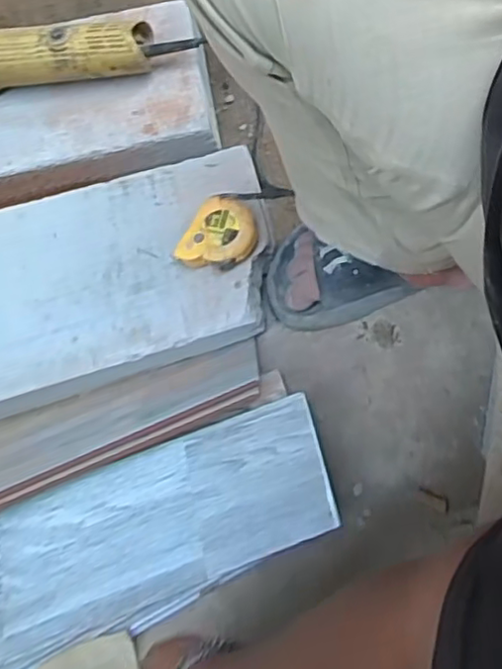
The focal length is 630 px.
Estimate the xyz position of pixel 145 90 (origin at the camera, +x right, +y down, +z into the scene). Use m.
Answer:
(-0.127, -0.288, 0.735)

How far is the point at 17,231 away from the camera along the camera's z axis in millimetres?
724

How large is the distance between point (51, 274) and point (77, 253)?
31mm

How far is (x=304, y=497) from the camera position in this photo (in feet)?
2.041

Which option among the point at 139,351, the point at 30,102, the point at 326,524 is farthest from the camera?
the point at 30,102

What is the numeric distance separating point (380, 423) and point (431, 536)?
0.363 feet

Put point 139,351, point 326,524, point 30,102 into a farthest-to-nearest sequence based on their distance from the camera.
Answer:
1. point 30,102
2. point 139,351
3. point 326,524

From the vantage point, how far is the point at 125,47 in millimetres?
685

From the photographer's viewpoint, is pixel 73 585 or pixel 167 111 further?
pixel 167 111

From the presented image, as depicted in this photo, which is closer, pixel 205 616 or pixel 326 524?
pixel 326 524

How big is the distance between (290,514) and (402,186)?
330mm

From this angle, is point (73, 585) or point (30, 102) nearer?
point (73, 585)

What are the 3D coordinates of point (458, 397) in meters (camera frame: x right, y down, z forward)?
(0.221, 0.064, 0.681)

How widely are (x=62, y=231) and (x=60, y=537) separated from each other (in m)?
0.285

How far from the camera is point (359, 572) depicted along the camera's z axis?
2.106ft

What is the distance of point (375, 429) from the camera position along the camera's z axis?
0.685 metres

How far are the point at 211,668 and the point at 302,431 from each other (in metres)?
0.205

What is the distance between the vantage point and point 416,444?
67.7 cm

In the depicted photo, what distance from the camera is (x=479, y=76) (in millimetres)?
333

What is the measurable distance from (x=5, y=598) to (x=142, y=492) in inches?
5.00

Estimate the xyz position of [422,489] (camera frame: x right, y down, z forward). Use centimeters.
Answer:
(17.3, 14.5, 66.5)

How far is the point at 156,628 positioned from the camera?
0.695 metres

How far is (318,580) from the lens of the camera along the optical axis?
655mm
